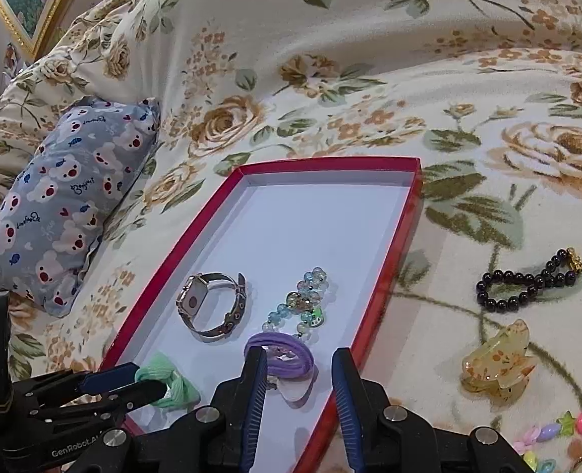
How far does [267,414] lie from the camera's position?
0.564 ft

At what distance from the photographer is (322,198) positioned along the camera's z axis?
0.295 meters

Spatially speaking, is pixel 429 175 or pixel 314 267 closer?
pixel 314 267

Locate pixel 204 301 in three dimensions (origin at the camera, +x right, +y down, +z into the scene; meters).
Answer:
(-0.079, 0.058, 0.270)

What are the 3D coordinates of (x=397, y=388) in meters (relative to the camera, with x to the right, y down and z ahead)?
(0.059, 0.082, 0.149)

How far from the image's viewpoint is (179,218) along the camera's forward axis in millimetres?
445

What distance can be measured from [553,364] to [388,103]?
36.0 cm

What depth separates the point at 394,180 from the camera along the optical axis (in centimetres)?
26.5

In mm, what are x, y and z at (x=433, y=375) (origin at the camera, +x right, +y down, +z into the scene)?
(79, 74, 145)

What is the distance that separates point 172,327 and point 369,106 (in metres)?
0.364

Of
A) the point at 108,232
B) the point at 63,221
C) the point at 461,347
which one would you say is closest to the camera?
the point at 461,347

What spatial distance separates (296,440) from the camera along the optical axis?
15.2 cm

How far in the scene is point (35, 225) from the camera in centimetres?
46.6

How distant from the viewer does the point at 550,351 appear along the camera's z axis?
118 millimetres

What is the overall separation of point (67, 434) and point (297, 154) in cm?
39.0

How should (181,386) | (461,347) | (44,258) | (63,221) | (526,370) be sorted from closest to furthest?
(526,370) < (461,347) < (181,386) < (44,258) < (63,221)

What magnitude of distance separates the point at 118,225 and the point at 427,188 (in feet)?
1.961

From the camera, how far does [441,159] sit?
10.54 inches

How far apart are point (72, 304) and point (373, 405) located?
59.6 cm

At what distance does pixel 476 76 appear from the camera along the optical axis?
0.322 meters

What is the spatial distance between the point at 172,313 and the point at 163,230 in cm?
20.5

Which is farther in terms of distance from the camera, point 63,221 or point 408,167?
point 63,221

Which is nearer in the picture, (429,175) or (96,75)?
(429,175)
